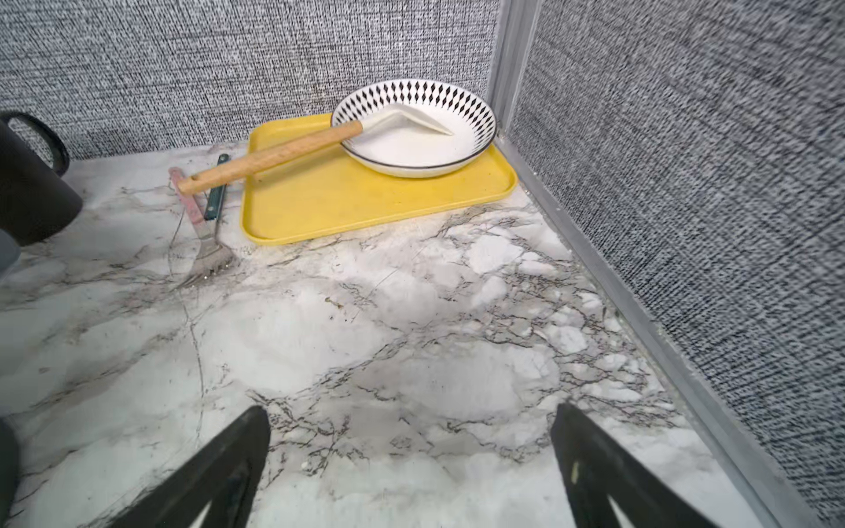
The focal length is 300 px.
The separation between the fingertips and the pink-handled utensil at column 190, row 206 measures 345 mm.
For the fingertips to be even with the green-handled utensil at column 215, row 202, the arm must advance 252 mm.
Seen from the wrist camera, the green-handled utensil at column 215, row 202 is offset from the fingertips by 219 mm left.
